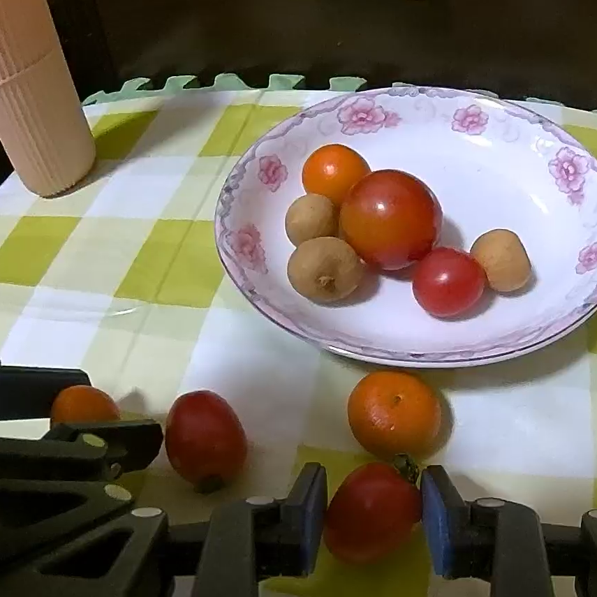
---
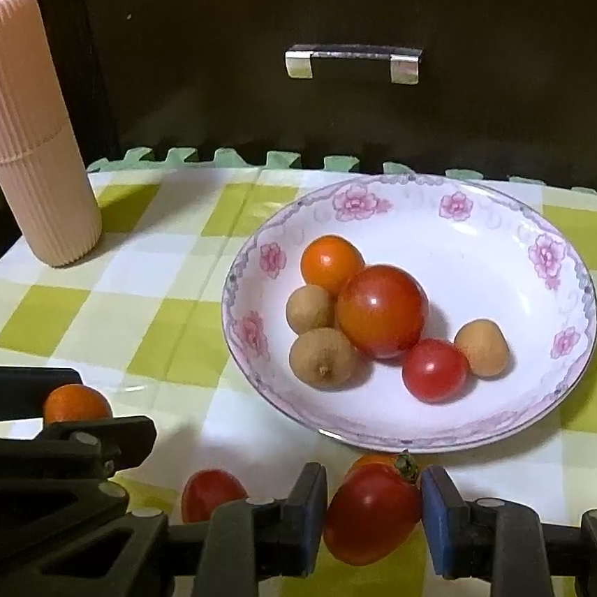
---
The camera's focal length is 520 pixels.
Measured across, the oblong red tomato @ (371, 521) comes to 2 centimetres.
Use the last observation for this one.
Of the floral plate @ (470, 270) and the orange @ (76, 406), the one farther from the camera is the floral plate.
